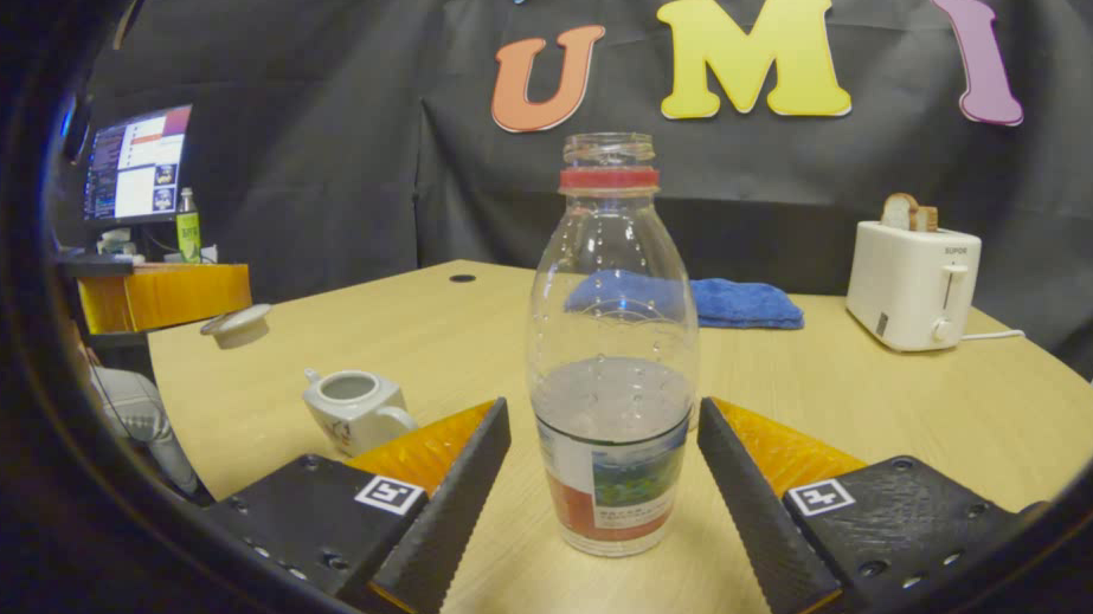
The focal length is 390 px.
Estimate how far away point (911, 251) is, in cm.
34.2
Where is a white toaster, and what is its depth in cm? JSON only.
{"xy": [915, 266], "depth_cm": 33.6}
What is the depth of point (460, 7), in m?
0.926
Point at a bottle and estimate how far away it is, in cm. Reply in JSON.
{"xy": [610, 363], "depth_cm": 11.6}
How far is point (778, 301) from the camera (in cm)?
52.9
